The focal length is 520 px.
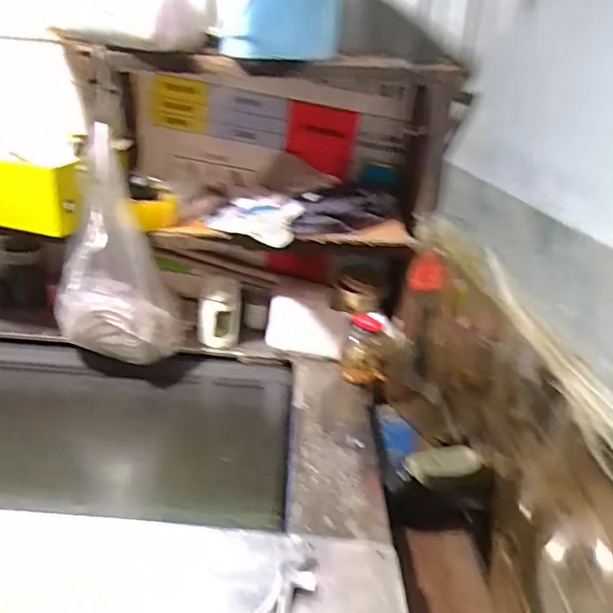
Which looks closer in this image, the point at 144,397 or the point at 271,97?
the point at 144,397

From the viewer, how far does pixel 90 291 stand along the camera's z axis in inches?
36.30

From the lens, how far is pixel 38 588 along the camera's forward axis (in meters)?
0.572

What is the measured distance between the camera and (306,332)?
3.528 feet

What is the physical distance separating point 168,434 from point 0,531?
29.0 centimetres

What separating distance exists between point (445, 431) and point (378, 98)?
687mm

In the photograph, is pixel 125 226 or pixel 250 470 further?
pixel 125 226

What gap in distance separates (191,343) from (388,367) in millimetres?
413

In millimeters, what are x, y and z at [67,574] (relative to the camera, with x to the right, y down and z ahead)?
(-270, 303, 584)

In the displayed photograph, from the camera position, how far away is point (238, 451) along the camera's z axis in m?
0.826

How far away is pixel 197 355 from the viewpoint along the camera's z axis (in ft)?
3.547

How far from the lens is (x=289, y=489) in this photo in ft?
2.401

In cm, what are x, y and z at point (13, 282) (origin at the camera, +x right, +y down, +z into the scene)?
(-69.5, -5.7, 122.7)

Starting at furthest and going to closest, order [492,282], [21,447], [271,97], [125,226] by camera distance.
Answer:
[271,97], [125,226], [21,447], [492,282]

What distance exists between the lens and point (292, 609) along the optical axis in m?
0.548

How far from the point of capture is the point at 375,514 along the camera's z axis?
769 mm

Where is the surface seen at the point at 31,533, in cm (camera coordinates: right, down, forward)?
(-32.2, 26.7, 60.7)

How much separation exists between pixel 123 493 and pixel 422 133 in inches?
32.81

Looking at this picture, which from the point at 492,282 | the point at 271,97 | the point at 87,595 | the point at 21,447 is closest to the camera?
the point at 87,595

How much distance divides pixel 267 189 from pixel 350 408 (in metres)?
0.497

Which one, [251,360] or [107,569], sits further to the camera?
[251,360]

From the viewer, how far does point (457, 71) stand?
870 mm

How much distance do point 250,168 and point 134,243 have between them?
1.077 ft
